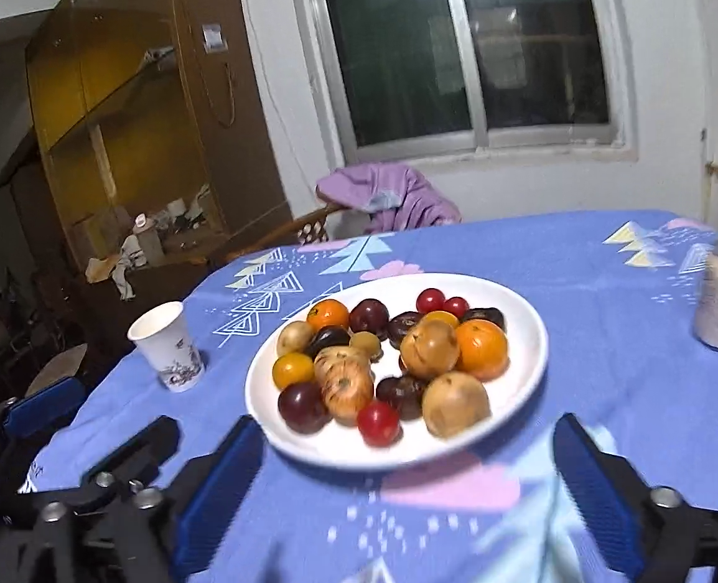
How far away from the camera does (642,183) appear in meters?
1.07

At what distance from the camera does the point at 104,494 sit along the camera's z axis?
0.09 meters

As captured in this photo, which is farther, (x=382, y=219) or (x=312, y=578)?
(x=382, y=219)

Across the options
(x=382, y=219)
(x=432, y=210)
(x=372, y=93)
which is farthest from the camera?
(x=372, y=93)

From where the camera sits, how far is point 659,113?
3.043 ft

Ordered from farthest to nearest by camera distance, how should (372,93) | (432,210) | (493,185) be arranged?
(372,93) > (493,185) > (432,210)

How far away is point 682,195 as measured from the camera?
3.342ft

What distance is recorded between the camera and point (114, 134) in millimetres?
1538

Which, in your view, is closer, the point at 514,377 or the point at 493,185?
the point at 514,377

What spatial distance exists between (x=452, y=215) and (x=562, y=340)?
2.298 feet

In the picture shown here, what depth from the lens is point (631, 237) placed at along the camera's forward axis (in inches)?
17.15

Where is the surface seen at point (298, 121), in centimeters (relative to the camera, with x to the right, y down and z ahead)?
(-25.4, -67.7, 141.3)

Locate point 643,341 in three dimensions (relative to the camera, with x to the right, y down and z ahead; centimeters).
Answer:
(25.7, 4.3, 27.6)

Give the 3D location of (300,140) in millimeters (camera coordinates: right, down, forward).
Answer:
(-248, -604, 1452)

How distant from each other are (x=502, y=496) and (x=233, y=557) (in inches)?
7.27

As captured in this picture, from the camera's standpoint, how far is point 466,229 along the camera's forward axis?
0.58 m

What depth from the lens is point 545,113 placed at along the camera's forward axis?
3.990 feet

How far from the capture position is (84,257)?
1632mm

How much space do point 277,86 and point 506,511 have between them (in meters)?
1.57

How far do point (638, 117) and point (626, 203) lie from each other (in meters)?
0.33

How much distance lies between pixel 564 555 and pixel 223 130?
139.2 centimetres

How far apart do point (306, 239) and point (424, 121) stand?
2.217 feet

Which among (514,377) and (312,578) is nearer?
(312,578)
